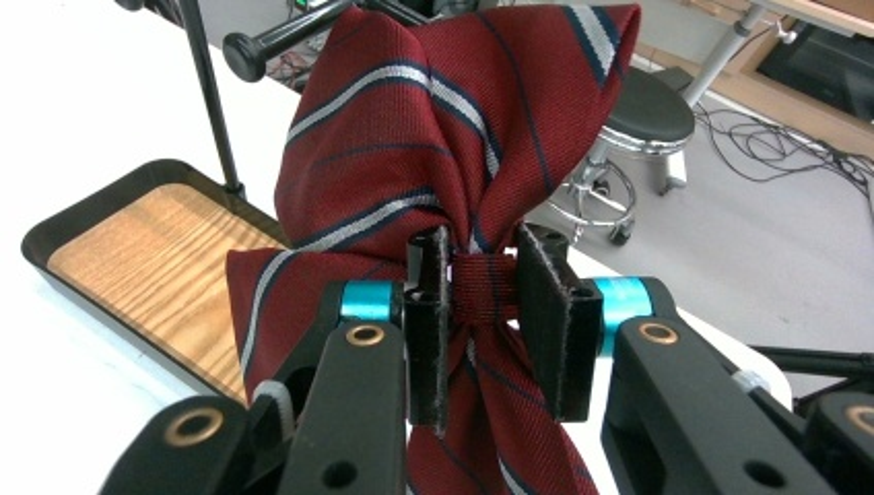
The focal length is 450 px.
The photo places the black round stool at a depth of 97 centimeters.
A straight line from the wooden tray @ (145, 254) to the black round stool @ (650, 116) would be 99 centimeters long.
